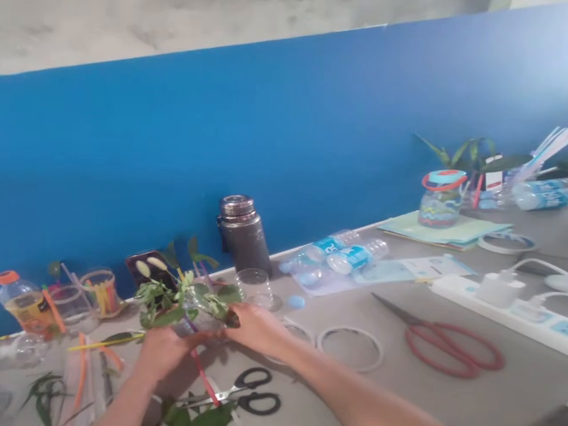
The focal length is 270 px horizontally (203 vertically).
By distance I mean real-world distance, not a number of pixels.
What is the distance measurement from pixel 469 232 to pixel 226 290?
2.013ft

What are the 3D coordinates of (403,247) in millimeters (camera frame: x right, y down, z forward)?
(266, 111, 720)

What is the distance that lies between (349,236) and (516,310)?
12.47 inches

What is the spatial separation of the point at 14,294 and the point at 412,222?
0.98 m

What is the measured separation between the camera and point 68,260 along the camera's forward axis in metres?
0.43

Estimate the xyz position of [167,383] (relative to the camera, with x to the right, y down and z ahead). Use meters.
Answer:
(-0.174, 0.346, 0.359)

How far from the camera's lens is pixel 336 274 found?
639 millimetres

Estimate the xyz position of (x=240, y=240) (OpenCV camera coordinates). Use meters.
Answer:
(-0.094, 0.077, 0.553)

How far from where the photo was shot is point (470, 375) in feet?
1.36

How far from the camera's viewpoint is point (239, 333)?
401 mm

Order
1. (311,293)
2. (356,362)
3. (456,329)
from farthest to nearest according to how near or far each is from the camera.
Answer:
(311,293) → (456,329) → (356,362)

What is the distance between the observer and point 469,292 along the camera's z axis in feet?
1.77

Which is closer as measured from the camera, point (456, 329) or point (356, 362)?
point (356, 362)

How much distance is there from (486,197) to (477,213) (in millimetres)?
90

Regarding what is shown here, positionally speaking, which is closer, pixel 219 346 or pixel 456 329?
pixel 219 346

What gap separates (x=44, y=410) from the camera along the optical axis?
0.993 ft

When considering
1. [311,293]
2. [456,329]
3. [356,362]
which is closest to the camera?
[356,362]

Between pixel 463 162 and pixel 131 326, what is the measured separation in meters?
0.98

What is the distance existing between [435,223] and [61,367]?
0.96 metres

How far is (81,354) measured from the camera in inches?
15.71

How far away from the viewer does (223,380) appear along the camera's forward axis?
14.56 inches

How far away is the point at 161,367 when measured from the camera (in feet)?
1.04
